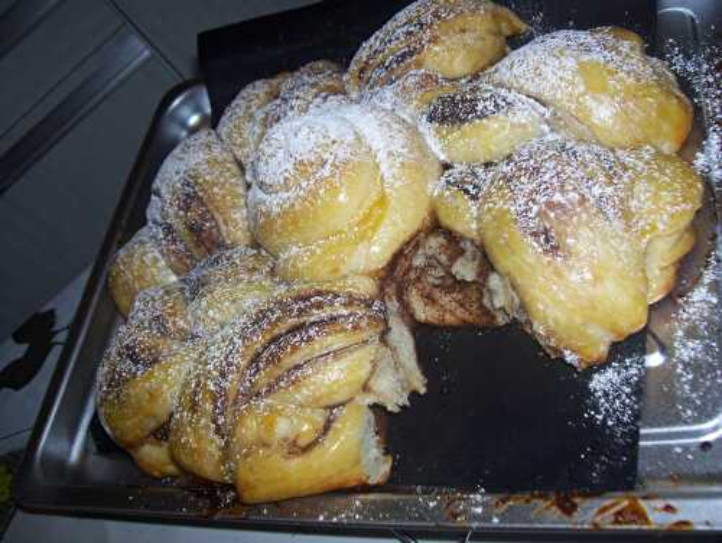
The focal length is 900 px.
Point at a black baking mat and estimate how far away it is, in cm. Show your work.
Position in the image: (519, 415)
Edge pixels: (392, 415), (637, 418)
Size in pixels = √((637 - 392)² + (418 - 415)²) = 245 px
Actual size ≈ 13.5 cm
Depth = focal length × actual size / size in pixels = 900 × 13.5 / 245 = 49.6 cm
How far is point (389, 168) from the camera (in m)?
0.522
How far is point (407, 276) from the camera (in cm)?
53.4
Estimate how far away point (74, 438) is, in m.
0.651
